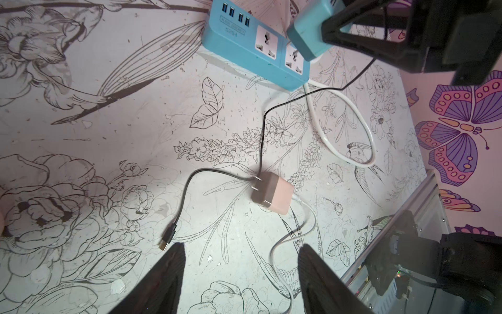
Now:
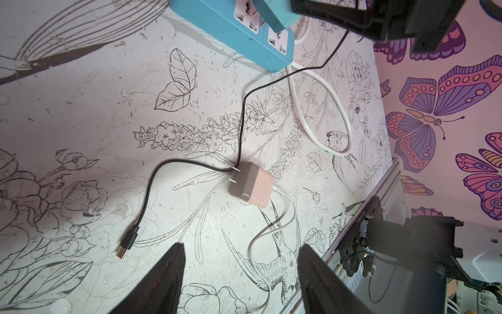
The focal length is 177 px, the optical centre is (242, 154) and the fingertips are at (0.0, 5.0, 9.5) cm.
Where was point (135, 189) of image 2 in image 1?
[174, 193]
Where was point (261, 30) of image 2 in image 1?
[278, 56]
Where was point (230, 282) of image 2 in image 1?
[253, 285]
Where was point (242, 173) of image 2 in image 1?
[263, 182]
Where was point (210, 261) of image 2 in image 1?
[234, 261]
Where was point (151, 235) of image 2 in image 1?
[186, 233]
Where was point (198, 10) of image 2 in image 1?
[224, 45]
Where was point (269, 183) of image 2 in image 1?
[288, 192]
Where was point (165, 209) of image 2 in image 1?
[197, 212]
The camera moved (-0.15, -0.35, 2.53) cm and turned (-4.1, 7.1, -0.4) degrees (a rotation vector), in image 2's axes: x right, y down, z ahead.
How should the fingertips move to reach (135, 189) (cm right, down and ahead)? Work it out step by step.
In image 1: (174, 193)
Lens distortion: small
Without the rotation = (174, 193) rotated by (4.1, -7.1, 0.4) degrees = (148, 181)
Shift in x = 148 - 135 = 13 px
Pixels from centre = 148 - 242 = -94 px
Depth = (focal length * move right - pixels from centre * move ahead) / shift = (177 * (-0.15) - (-94) * 2.53) / 13 = (-26.55 - (-237.82)) / 13 = 211.27 / 13 = 16.3 cm
Right of the camera = (x - centre x) * depth / focal length = (135 - 242) * 16.3 / 177 = -9.9 cm
Down from the camera = (y - centre y) * depth / focal length = (189 - 154) * 16.3 / 177 = 3.2 cm
Offset = (right, down, depth) - fingertips = (-9.9, 3.2, 16.3) - (0.0, 5.0, 9.5) = (-9.9, -1.8, 6.8) cm
Would closing now pinch that exact spot? no
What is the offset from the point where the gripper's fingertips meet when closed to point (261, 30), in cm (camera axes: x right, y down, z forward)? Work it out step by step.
In image 1: (278, 56)
Lens distortion: small
Without the rotation = (278, 56) rotated by (4.1, -7.1, 0.4) degrees = (257, 41)
Shift in y = 41 - 30 = 11 px
Pixels from centre = 41 - 154 = -113 px
Depth = (focal length * move down - pixels from centre * move ahead) / shift = (177 * (-0.35) - (-113) * 2.53) / 11 = (-61.95 - (-285.89)) / 11 = 223.94 / 11 = 20.4 cm
Right of the camera: about 2.2 cm
Down from the camera: about -13.4 cm
Offset = (right, down, depth) - fingertips = (2.2, -13.4, 20.4) - (0.0, 5.0, 9.5) = (2.2, -18.4, 10.9) cm
Would closing now pinch that exact spot? no
